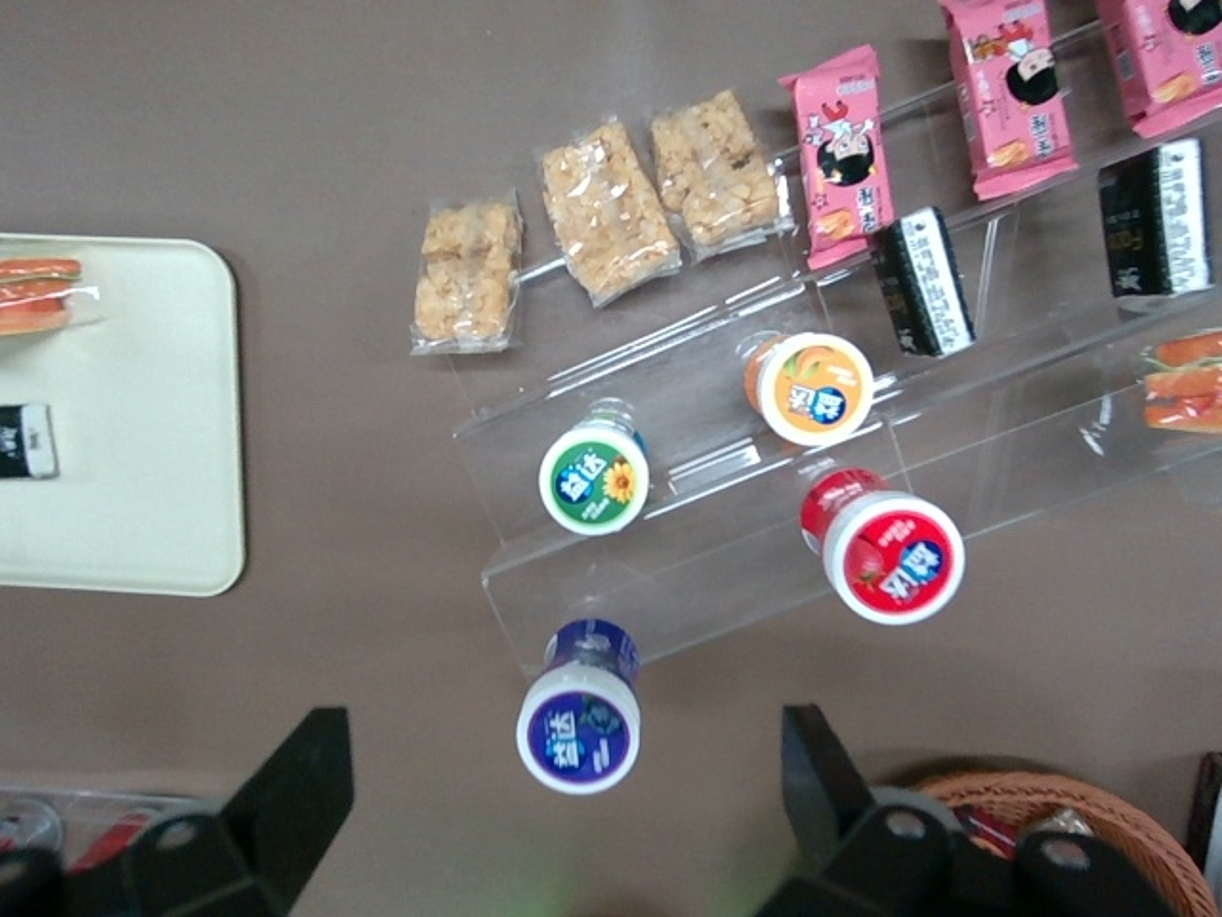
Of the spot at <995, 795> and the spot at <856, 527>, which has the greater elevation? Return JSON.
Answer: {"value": "spot at <856, 527>"}
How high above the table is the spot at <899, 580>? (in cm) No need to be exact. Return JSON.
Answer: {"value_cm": 23}
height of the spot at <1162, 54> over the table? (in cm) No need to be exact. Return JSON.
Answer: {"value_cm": 6}
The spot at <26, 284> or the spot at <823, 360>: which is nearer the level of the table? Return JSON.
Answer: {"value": "spot at <26, 284>"}
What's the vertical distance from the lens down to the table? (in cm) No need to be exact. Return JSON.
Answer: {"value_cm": 53}
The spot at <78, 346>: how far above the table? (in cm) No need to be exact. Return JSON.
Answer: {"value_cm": 0}
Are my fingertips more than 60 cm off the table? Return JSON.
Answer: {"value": false}
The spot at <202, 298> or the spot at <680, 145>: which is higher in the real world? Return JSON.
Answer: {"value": "spot at <680, 145>"}
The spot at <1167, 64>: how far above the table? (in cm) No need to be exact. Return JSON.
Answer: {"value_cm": 6}
